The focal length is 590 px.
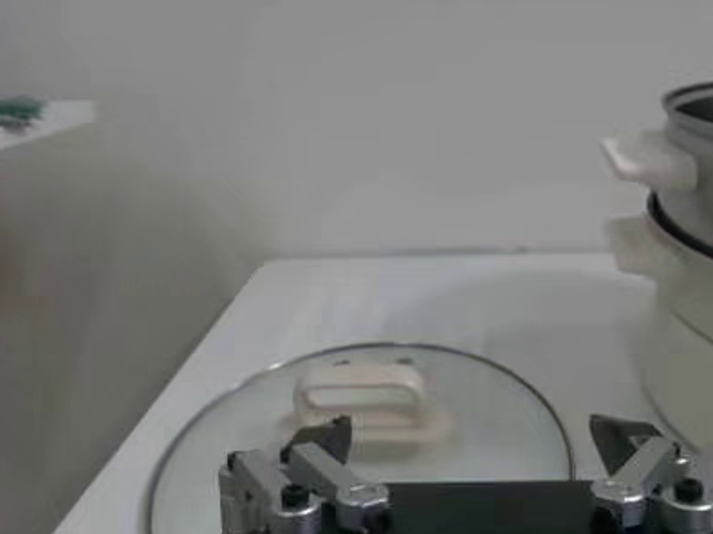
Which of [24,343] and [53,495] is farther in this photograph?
[53,495]

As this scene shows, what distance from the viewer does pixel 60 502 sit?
98.8 centimetres

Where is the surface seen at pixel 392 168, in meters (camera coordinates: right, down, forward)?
(0.044, -0.114, 0.694)

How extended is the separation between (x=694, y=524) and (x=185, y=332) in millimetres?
756

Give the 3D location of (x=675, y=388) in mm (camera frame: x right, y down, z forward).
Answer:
(215, 82, 371)

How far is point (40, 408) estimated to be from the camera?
91.2 cm

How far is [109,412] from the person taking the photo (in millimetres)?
897

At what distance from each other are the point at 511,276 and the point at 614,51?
264 millimetres

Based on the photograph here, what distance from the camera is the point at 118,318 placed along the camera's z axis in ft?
2.726

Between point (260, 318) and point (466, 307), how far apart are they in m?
0.210

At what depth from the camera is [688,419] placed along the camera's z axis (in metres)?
0.361

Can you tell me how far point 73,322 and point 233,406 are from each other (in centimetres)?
45.6

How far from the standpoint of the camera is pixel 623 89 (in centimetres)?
61.5

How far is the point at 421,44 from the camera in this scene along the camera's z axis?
0.636 metres

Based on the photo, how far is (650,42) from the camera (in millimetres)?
591

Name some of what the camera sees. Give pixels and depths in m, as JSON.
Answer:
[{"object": "cover", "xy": [372, 405], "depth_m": 0.397}]

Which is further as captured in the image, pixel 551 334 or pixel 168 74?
pixel 168 74

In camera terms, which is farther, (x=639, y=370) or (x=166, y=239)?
(x=166, y=239)
